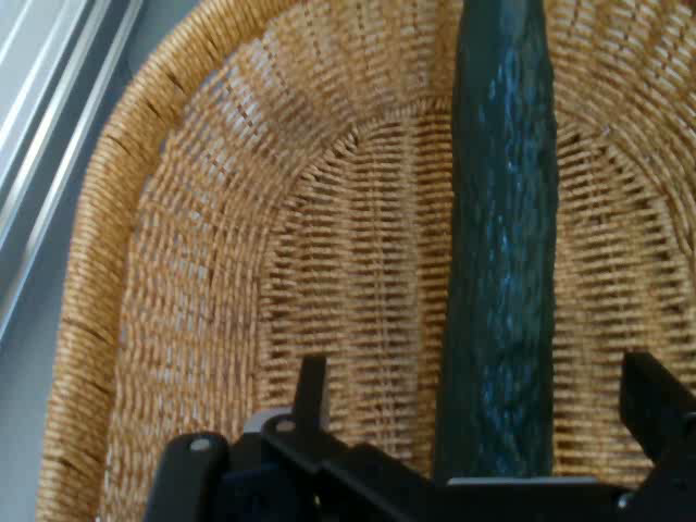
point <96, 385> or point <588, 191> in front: point <96, 385>
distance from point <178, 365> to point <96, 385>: 3.7 cm
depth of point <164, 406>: 24.7 cm
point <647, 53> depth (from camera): 27.0 cm
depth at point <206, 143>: 28.6 cm
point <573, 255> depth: 26.7 cm
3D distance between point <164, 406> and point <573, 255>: 17.0 cm
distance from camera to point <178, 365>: 25.7 cm
